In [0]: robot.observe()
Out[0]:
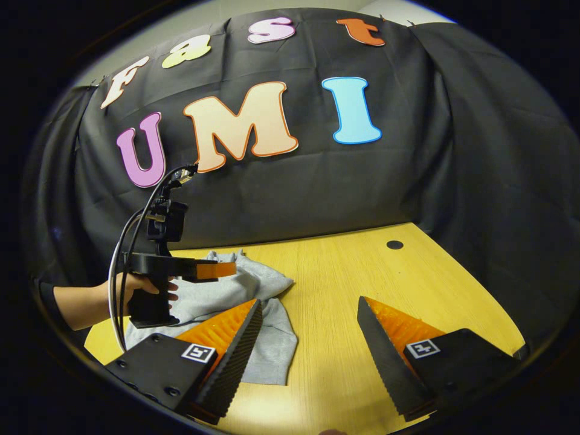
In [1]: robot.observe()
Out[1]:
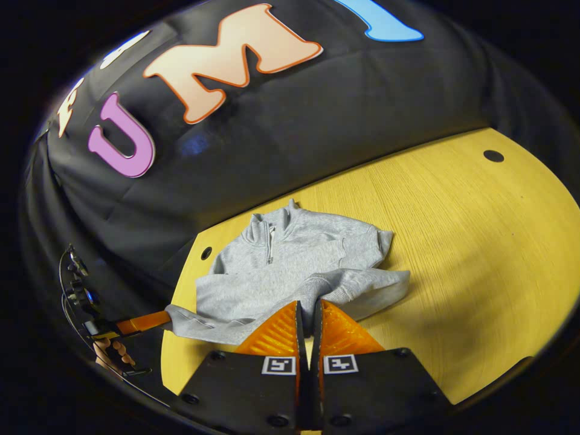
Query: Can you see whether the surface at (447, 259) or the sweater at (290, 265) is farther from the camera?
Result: the sweater at (290, 265)
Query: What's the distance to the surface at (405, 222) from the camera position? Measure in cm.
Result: ~30.2 centimetres
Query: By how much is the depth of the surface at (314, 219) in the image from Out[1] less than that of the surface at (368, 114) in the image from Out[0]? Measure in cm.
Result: 16.1 centimetres
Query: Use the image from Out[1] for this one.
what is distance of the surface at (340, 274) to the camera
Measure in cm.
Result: ~17.3 centimetres
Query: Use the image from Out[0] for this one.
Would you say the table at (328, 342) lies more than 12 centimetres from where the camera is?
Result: yes
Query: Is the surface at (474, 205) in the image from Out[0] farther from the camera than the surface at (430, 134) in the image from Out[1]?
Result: yes
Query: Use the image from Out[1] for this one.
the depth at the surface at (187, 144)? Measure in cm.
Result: ~44.1 centimetres
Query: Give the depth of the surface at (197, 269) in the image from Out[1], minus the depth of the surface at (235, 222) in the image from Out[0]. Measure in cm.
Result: -15.6 centimetres
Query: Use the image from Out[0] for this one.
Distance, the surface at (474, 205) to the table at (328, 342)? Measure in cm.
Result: ~80.8 centimetres
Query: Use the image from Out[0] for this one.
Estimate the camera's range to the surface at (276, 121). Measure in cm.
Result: ~58.0 centimetres
